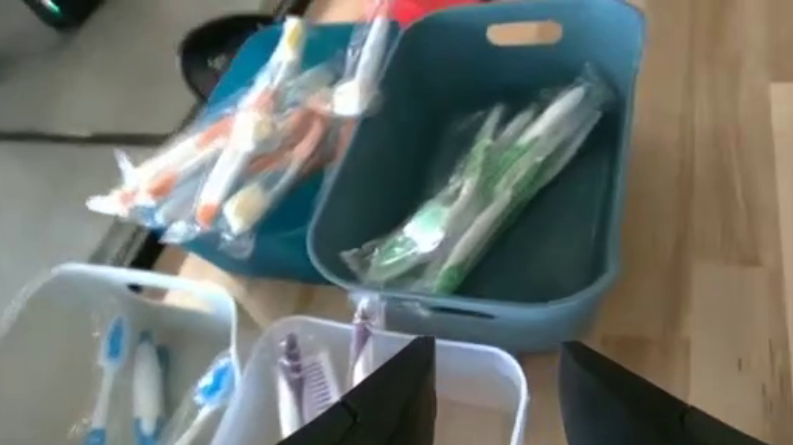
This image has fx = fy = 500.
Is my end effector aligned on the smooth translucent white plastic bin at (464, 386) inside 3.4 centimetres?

no

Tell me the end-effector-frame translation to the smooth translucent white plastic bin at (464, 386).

left 0.004 metres / down 0.081 metres / forward 0.125 metres

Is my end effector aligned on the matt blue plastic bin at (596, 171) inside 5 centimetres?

no

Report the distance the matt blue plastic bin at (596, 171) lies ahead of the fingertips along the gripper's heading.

0.222 metres

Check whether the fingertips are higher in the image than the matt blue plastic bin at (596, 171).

no

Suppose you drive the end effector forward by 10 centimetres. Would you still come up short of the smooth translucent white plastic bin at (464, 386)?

yes

